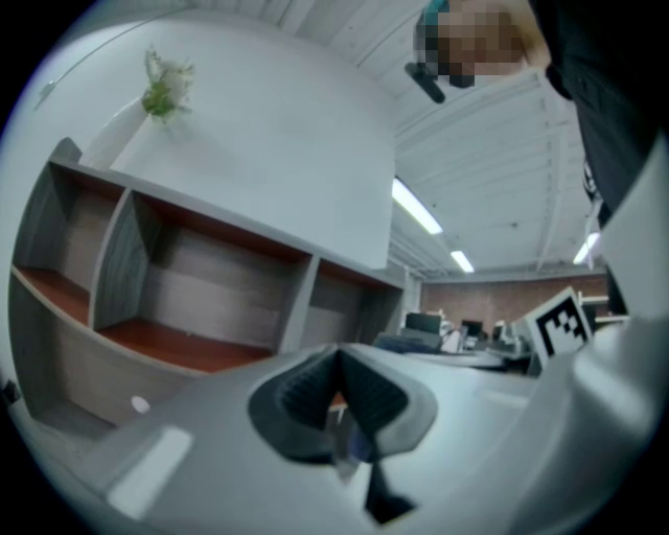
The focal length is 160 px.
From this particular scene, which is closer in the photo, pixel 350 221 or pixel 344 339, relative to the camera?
pixel 344 339

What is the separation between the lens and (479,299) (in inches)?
134.14

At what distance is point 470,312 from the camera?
11.445 feet

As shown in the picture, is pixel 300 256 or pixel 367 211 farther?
pixel 367 211

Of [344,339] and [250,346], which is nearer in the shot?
[250,346]

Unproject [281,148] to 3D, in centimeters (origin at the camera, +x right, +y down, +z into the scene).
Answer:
(-14.9, -32.6, 36.0)

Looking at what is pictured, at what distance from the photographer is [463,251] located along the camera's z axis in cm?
300.1

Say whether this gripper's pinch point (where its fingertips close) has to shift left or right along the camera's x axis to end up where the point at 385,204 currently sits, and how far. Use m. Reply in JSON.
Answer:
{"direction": "right", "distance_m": 0.187}

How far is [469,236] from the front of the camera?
7.960 ft

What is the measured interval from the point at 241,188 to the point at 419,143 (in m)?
1.765

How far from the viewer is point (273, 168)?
34.7 cm

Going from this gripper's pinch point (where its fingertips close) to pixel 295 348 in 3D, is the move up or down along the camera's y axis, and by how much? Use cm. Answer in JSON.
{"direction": "down", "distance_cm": 6.7}

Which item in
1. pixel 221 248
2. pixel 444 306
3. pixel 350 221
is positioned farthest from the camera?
pixel 444 306

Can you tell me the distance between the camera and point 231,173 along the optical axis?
290 millimetres

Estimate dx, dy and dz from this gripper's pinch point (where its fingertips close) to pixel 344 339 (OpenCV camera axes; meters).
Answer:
(0.016, 0.153, 0.319)

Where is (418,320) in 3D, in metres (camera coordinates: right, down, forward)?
(1.276, 0.819, 2.211)

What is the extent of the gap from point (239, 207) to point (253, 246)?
119 mm

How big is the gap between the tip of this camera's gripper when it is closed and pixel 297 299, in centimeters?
15.2

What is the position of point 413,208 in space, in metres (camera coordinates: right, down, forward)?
(0.897, -0.687, 1.662)

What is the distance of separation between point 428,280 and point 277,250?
551.9 cm

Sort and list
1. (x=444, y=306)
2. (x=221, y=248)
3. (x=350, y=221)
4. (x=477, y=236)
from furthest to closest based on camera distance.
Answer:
(x=444, y=306)
(x=477, y=236)
(x=350, y=221)
(x=221, y=248)

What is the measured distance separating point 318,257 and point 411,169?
6.486 feet

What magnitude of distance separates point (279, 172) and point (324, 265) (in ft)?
0.899

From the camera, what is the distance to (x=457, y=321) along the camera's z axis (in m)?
3.717

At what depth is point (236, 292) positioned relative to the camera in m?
0.282

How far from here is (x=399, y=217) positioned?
2.545m

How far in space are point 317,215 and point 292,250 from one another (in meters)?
0.198
